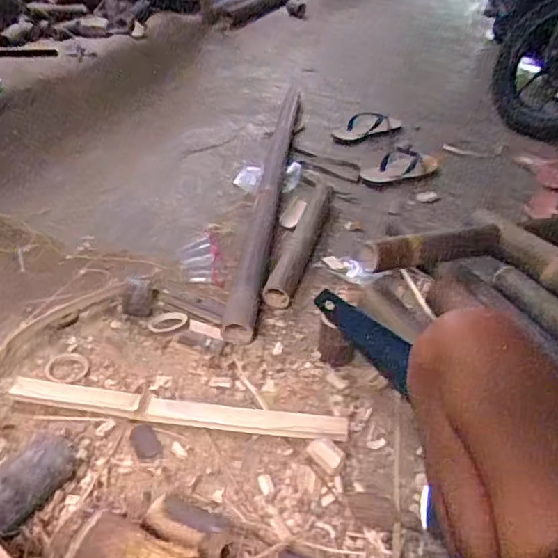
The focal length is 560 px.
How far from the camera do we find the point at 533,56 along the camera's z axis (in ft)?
7.37

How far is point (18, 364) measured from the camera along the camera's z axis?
97.3cm

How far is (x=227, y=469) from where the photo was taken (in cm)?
83.8

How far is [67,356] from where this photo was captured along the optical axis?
100.7cm

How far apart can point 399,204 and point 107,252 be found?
772mm

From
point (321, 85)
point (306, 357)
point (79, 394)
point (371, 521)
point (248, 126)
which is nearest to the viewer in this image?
point (371, 521)

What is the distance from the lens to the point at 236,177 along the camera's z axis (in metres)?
1.57

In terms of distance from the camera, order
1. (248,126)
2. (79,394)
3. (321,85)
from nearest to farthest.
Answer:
(79,394), (248,126), (321,85)

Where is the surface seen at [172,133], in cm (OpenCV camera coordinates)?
(-33.0, -45.1, 173.0)

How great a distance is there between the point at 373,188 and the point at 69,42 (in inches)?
62.43

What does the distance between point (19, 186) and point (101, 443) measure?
3.032 ft

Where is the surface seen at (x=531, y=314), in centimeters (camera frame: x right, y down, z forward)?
(44.9, 6.4, 99.2)

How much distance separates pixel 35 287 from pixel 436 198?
1.04 m

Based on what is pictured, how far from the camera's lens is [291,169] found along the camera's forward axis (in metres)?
1.62

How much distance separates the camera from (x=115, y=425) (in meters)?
0.89

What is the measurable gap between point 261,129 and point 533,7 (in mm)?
1413

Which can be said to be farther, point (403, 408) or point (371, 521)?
point (403, 408)

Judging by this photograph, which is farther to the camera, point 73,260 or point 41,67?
point 41,67

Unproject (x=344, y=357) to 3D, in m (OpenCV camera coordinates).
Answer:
(0.118, 0.143, 1.007)

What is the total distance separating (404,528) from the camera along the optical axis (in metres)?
0.78

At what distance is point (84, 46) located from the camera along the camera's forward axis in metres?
2.44

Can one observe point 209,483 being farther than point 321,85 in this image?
No

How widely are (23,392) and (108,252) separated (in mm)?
436
